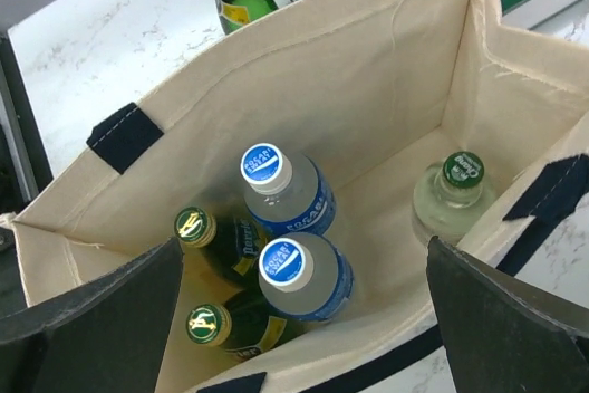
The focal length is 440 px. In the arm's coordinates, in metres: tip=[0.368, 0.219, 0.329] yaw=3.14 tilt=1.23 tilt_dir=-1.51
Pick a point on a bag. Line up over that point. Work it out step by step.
Bag: at (320, 72)
Where the gripper would land: (366, 321)
Error right in the picture ~ -0.008 m
Error up in the picture ~ 0.152 m
Picture right, in the arm's axes = (cos(yaw), sin(yaw)) = (cos(3.14), sin(3.14)) = (-1.000, 0.002)
Picture up, in the arm's axes = (-sin(yaw), cos(yaw)) = (-0.002, -1.000)
Move = error right * picture right + error up * picture up = -0.008 * (-1.000, 0.002) + 0.152 * (-0.002, -1.000) = (0.008, -0.152) m
New position = tip + move = (0.368, 0.219) + (0.008, -0.152) = (0.376, 0.067) m
Length of the move = sqrt(0.008**2 + (-0.152)**2) = 0.152 m
Lined up before the move (within 0.02 m)? 0.152 >= 0.02, so no
